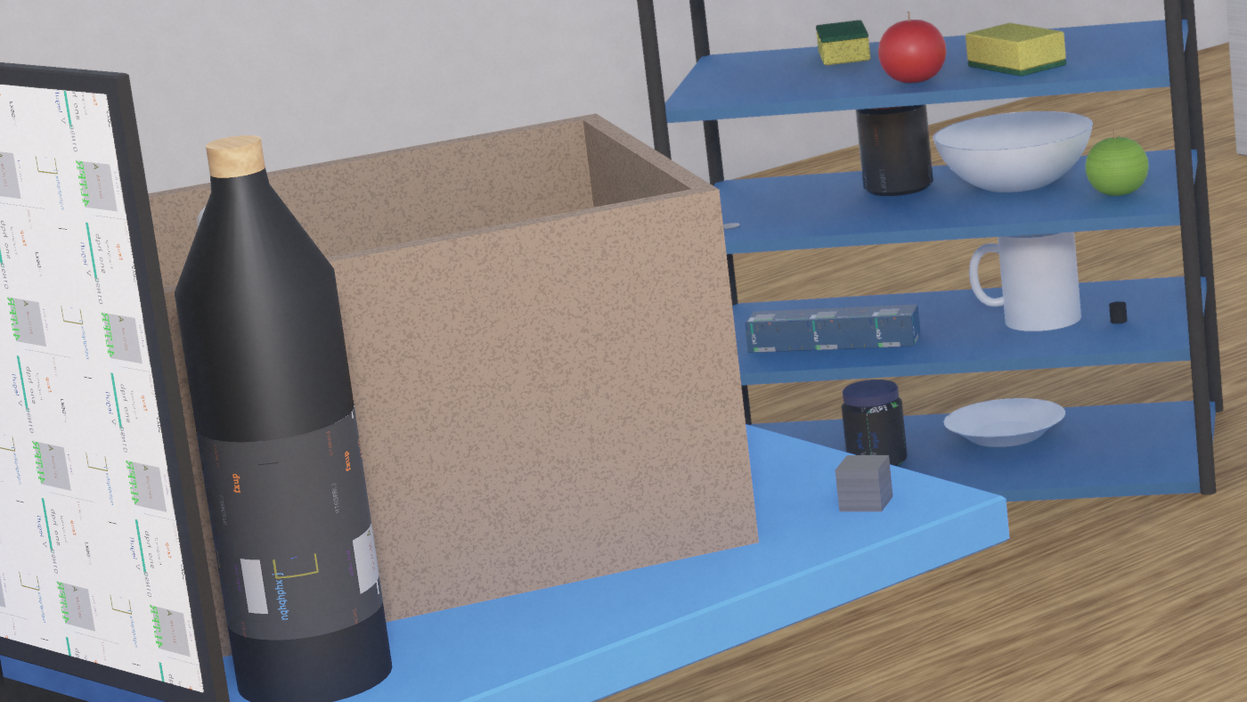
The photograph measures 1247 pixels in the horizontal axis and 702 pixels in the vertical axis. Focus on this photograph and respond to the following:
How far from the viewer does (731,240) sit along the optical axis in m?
3.90

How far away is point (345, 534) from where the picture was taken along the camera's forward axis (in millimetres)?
1875

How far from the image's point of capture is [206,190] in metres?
2.16

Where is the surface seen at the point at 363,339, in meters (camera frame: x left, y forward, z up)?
(0.149, 1.957, 0.006)

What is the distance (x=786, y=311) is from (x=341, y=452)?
7.188 feet

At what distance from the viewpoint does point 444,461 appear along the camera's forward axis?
198.8cm

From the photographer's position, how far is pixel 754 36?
5.57 meters

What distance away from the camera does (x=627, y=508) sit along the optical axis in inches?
79.86

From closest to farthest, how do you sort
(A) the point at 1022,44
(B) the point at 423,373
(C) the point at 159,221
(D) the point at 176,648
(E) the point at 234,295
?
(D) the point at 176,648
(E) the point at 234,295
(B) the point at 423,373
(C) the point at 159,221
(A) the point at 1022,44

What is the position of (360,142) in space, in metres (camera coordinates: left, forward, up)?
(0.400, 5.191, 0.316)

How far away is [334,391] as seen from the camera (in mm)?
1859

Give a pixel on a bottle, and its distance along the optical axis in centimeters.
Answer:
(279, 444), 184.6 centimeters

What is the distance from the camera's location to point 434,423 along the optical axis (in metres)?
1.98

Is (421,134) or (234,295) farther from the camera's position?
(421,134)

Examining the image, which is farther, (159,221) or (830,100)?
(830,100)

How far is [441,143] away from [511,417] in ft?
0.91

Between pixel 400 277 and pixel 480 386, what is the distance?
0.270 ft

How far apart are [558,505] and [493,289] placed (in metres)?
0.14
